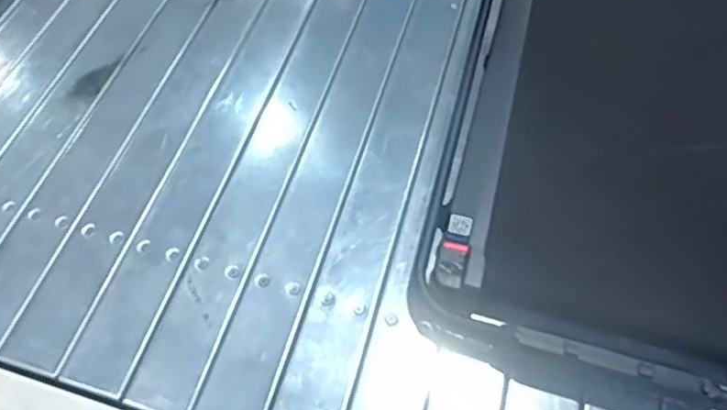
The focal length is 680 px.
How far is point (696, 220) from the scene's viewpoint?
1074 millimetres

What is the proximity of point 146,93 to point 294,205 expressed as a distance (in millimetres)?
394

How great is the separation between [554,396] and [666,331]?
0.198 metres

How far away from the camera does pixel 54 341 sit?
0.998 meters

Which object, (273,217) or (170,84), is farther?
(170,84)

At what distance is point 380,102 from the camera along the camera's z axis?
1299 millimetres

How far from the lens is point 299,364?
1003mm

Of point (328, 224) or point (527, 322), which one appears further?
point (328, 224)

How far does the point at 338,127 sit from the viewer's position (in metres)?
1.271

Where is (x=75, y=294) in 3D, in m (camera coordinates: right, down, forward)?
(-0.444, 0.138, 1.037)

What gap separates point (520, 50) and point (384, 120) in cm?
29.4

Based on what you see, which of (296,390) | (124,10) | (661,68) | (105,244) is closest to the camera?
(296,390)

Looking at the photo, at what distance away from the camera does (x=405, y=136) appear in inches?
49.06

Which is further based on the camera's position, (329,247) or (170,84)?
(170,84)

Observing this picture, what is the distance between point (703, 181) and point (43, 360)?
103.8cm

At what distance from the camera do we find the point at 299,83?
1314 mm

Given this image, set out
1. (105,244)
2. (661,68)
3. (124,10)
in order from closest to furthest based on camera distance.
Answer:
(105,244) < (661,68) < (124,10)

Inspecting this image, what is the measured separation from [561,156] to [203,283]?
0.648 meters

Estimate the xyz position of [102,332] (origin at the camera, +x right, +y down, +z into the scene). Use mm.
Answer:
(-389, 189, 1008)

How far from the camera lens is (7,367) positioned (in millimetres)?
974

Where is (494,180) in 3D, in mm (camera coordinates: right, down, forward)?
(210, -42, 1118)

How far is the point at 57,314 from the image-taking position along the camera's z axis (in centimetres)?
101.8

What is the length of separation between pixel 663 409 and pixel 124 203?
2.866 feet
